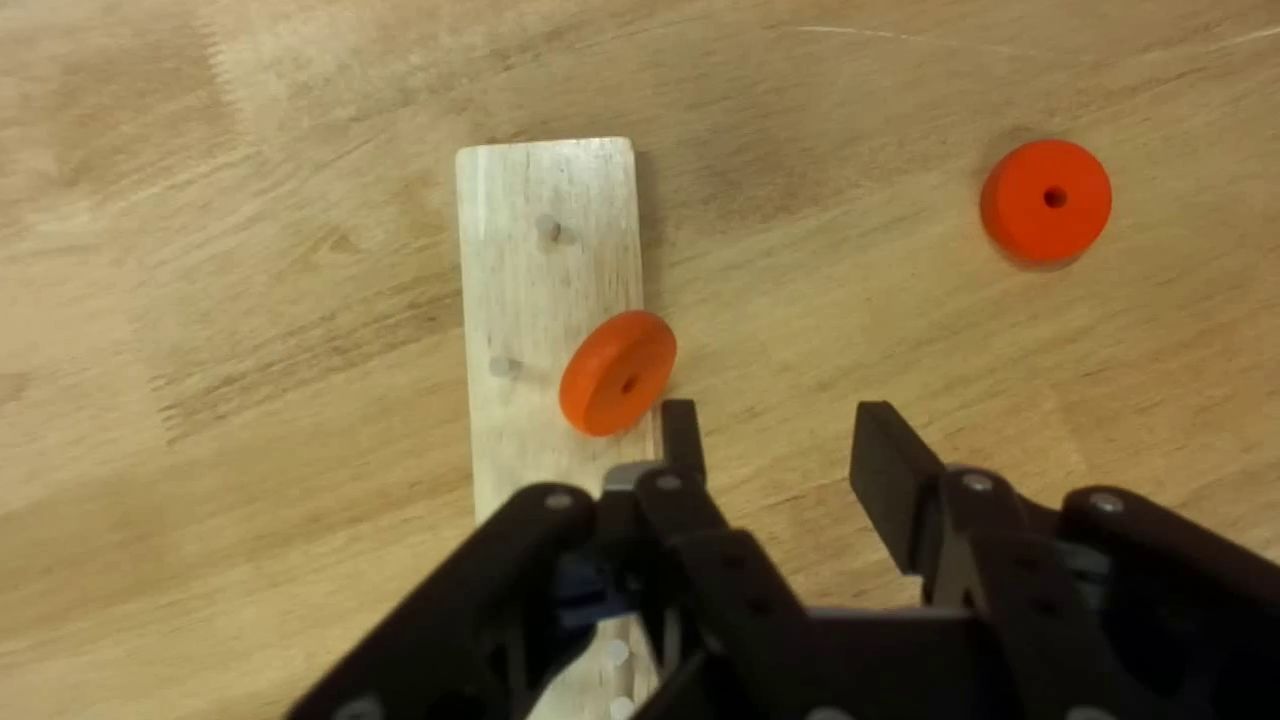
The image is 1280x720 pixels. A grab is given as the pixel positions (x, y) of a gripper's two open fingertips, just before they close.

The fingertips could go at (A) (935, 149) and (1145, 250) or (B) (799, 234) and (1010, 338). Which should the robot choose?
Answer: A

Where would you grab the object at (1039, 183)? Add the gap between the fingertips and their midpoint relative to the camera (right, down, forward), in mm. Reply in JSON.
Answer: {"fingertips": [[999, 120], [1077, 287]], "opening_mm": 59, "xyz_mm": [125, -51, 232]}

